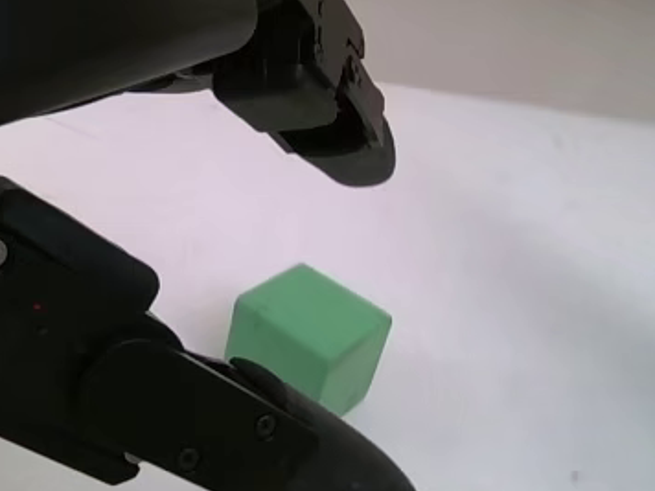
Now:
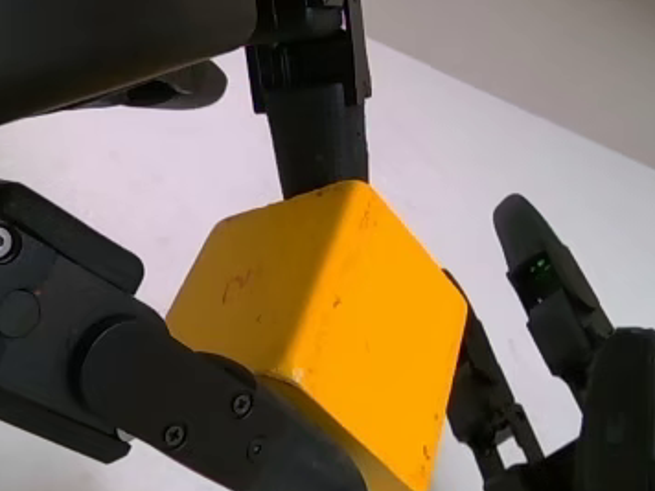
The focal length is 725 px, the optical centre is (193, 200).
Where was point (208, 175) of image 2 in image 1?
[556, 230]
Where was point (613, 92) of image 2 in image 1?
out of view
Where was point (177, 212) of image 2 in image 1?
[547, 266]
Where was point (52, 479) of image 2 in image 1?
out of view
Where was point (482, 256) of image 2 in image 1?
out of view
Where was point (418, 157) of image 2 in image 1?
out of view
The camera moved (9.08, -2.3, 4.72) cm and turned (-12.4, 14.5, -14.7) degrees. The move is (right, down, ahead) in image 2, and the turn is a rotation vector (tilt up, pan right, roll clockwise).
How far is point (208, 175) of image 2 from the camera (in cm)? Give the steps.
Same point in image 1: (556, 230)
Lens distortion: small
Corrected for the turn = (556, 230) rotated by (12.4, -14.5, 14.7) degrees = (352, 139)
Shift in x = 352 - 208 = 144 px
Pixels from centre = 352 - 193 = 159 px
Depth = (focal length × move right - pixels from centre × move ahead) / shift = (725 × 9.08 - 159 × 4.72) / 144 = (6583 - 750.48) / 144 = 5832.52 / 144 = 40.5 cm
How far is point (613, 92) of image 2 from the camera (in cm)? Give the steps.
Same point in image 1: out of view, so can't triangulate
Depth ≈ 68.2 cm
